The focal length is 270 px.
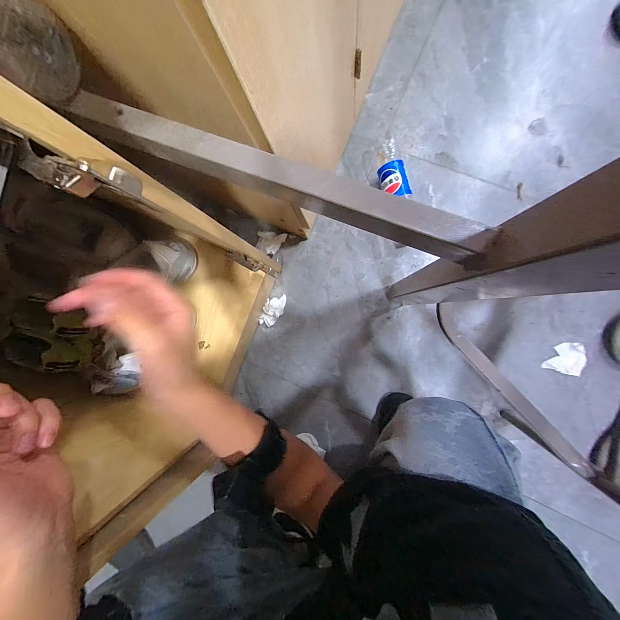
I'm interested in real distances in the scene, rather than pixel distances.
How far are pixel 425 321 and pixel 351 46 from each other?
50.2 cm

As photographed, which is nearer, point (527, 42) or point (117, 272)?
point (117, 272)

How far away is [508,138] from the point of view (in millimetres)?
580

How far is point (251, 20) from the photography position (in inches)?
7.33

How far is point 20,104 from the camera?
133 millimetres

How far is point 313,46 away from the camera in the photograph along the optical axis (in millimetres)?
279

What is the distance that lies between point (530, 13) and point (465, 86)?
194 millimetres

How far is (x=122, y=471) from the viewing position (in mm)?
422

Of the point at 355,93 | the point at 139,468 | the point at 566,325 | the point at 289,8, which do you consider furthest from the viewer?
the point at 566,325

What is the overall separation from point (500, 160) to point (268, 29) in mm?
574

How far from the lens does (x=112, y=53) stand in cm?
22.0

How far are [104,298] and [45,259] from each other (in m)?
0.41

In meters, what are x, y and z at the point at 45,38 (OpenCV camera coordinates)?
(-0.194, -0.199, 0.197)

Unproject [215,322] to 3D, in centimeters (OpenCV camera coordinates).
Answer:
(-20.1, 2.6, 57.3)

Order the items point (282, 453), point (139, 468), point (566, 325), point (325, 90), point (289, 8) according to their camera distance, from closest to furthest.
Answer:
point (289, 8), point (282, 453), point (325, 90), point (139, 468), point (566, 325)

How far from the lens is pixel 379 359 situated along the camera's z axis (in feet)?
2.04

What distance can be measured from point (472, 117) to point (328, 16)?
482 millimetres

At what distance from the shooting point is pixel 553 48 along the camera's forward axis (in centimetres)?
59.2

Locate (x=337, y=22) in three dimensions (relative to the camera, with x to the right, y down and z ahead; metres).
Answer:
(0.032, -0.331, 0.311)

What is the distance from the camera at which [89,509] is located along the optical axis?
344 mm

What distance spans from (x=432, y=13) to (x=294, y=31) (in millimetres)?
620

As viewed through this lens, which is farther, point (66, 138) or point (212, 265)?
point (212, 265)

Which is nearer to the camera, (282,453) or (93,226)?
(282,453)
